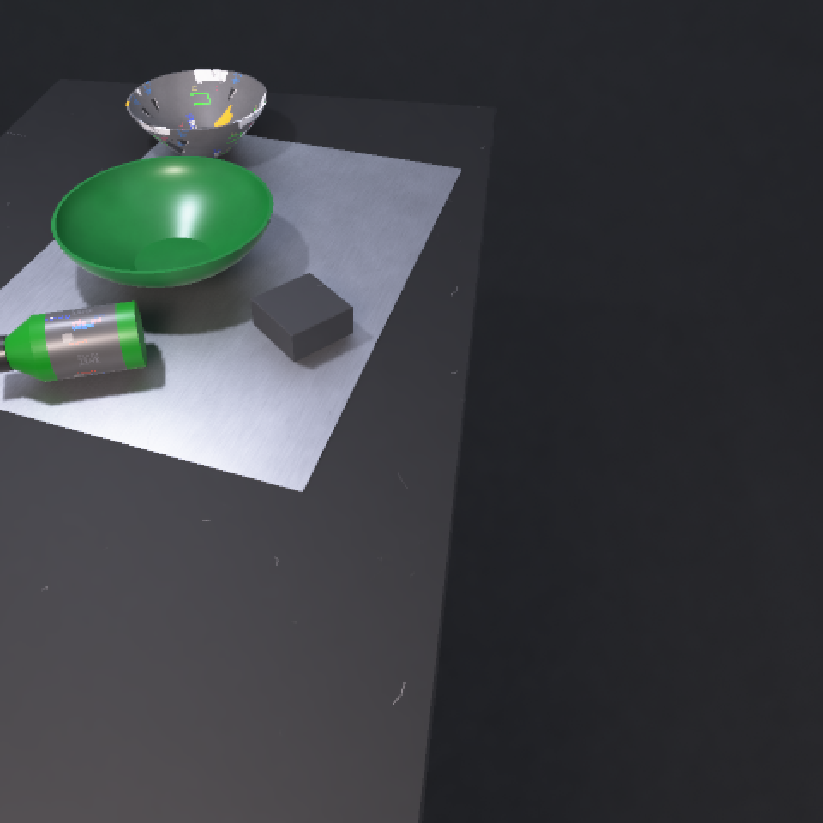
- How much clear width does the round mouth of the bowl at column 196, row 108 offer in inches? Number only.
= 6.1
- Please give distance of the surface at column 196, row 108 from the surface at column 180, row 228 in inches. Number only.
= 9.6
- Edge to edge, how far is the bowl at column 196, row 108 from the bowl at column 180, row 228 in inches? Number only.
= 2.2
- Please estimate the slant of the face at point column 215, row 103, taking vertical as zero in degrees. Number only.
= 41
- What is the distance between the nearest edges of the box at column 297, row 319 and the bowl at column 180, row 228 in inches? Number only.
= 1.5
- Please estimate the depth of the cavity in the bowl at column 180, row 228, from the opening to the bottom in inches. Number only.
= 2.2
